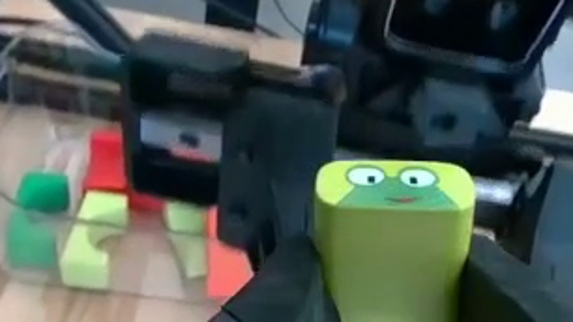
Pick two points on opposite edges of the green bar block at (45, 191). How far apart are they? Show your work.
Actual span ≈ 3.4 cm
Opposite edges: (17, 191), (68, 191)
Apparent span = 68 - 17 = 51 px
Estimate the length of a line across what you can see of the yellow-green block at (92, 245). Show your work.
Actual span ≈ 6.9 cm
Opposite edges: (79, 287), (109, 193)
Apparent span = √((109 - 79)² + (287 - 193)²) = 99 px
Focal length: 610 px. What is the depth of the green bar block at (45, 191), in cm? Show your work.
Depth = focal length · actual span / apparent span = 610 · 3.4 / 51 = 40.7 cm
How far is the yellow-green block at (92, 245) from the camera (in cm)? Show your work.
Depth = focal length · actual span / apparent span = 610 · 6.9 / 99 = 42.5 cm
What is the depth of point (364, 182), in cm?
9.5
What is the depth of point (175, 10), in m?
0.701
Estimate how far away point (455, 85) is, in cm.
18.3
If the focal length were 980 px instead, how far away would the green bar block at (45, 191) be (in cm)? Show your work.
Depth = focal length · actual span / apparent span = 980 · 3.4 / 51 = 65.3 cm
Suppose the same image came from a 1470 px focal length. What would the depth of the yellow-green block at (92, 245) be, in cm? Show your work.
Depth = focal length · actual span / apparent span = 1470 · 6.9 / 99 = 102.5 cm
